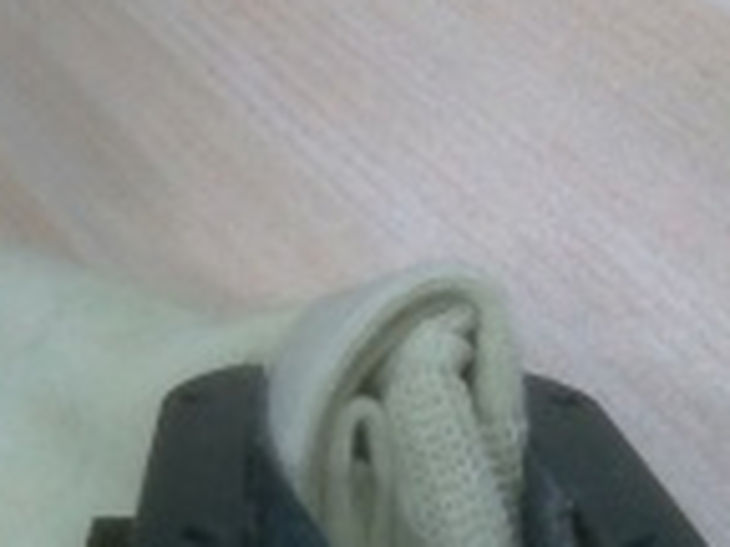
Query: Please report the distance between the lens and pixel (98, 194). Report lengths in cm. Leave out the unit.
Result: 15.6
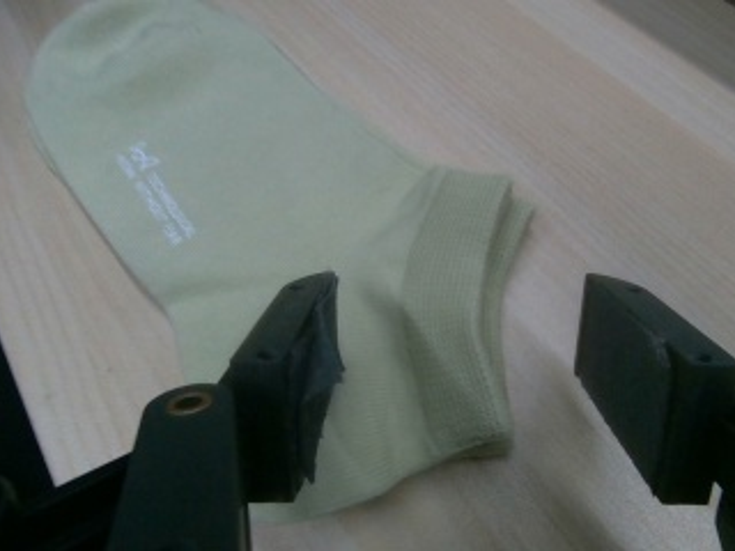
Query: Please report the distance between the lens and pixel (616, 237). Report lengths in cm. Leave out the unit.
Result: 12.9
